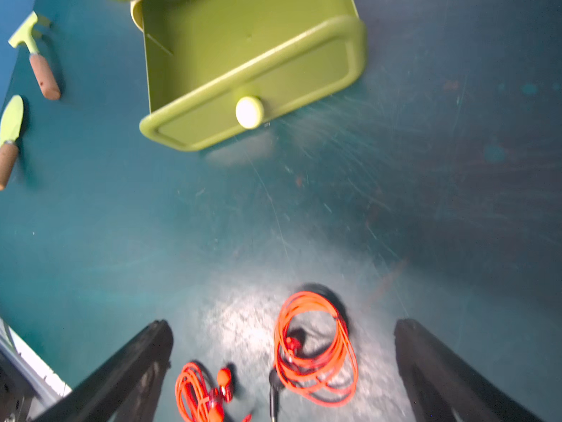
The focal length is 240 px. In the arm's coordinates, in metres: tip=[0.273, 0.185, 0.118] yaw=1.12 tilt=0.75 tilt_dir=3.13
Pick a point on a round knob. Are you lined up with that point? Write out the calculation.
Round knob: at (249, 105)
Spot straight below the gripper: (326, 298)
Offset right in the image ≈ -0.050 m
Offset up in the image ≈ 0.144 m
Image right, in the arm's axes = (cos(yaw), sin(yaw)) = (cos(1.12), sin(1.12)) = (0.436, 0.900)
Image up, in the arm's axes = (-sin(yaw), cos(yaw)) = (-0.900, 0.436)
Move = offset right * image right + offset up * image up = -0.050 * (0.436, 0.900) + 0.144 * (-0.900, 0.436) = (-0.151, 0.018) m
New position = tip + move = (0.273, 0.185) + (-0.151, 0.018) = (0.122, 0.203) m
Distance to move = sqrt((-0.151)^2 + 0.018^2) = 0.152 m
Lined up (within 0.02 m)? 0.152 >= 0.02, so no
